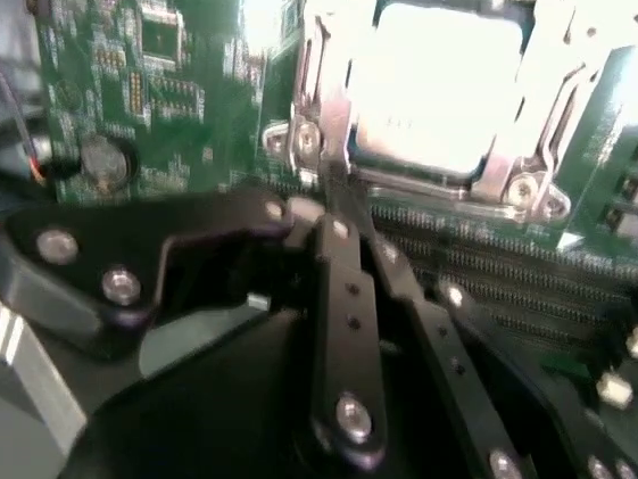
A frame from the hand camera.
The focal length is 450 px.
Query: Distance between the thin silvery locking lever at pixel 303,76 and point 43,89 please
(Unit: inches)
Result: 4.3 inches
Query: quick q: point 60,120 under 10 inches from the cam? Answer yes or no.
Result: yes
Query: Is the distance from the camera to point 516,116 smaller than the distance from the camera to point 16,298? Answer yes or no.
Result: no
